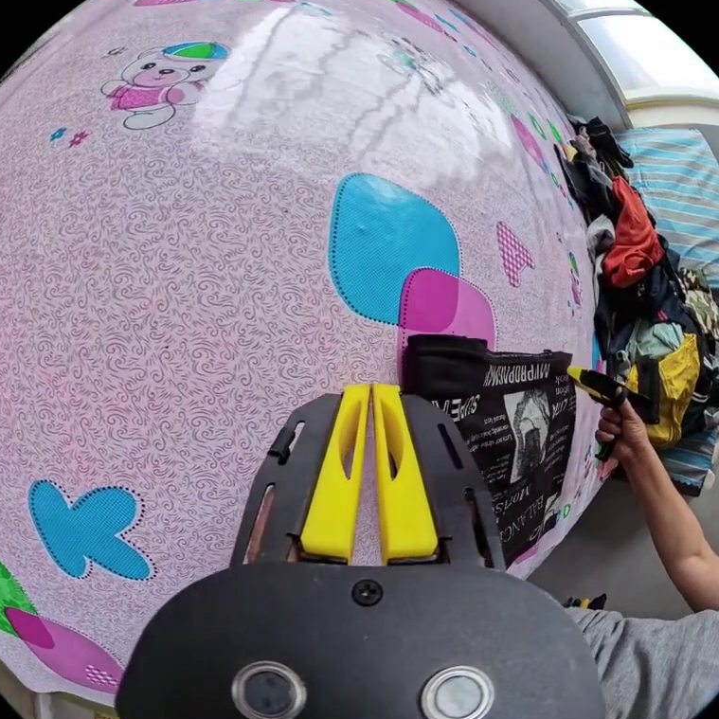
Input: how far point (x=533, y=404) from point (x=463, y=259)
In centimetres, please. Leave out the unit.
Output: 20.9
Input: What's the as-the-crow-flies distance from point (x=528, y=440) to point (x=448, y=384), in centimetres? Leave out the unit.
Output: 19.0
Input: Taking 20cm as the threshold, is point (x=463, y=259) beyond it from the camera?
Output: Yes.
Input: Is point (x=537, y=347) more than 20cm from where the picture was taken?
Output: Yes.
Input: Of point (x=278, y=158) and point (x=448, y=384), is the latter farther from the camera?
Output: Yes.
Input: When you look at this picture and think about how far things are from the camera, which would you say is nearer, point (x=528, y=440) or point (x=281, y=370)?
Output: point (x=281, y=370)
Input: Looking at this photo, what's the depth of point (x=533, y=404), in centimetres? Leave out the unit.
Output: 30.5
